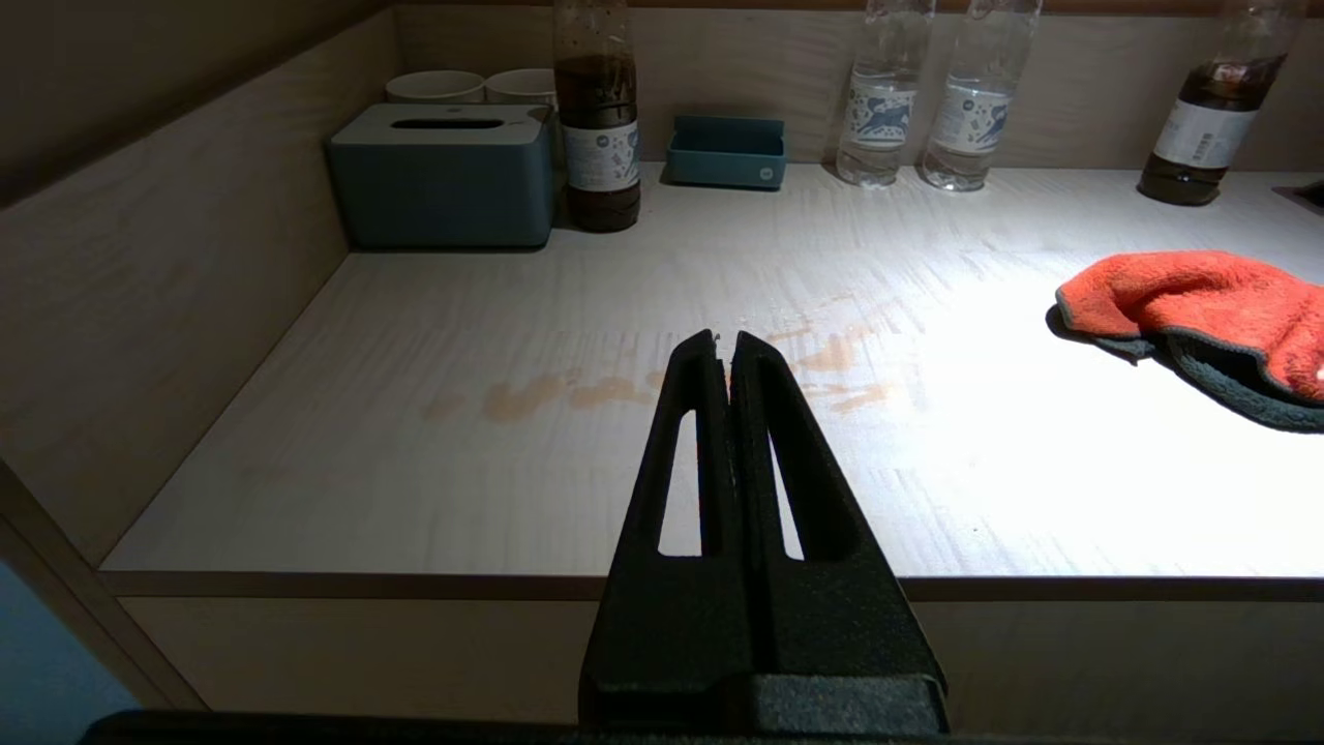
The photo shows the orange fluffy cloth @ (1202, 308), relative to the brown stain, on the right.
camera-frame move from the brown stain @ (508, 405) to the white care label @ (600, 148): 4 cm right, 20 cm up and 13 cm forward
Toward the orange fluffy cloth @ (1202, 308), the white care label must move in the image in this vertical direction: down.
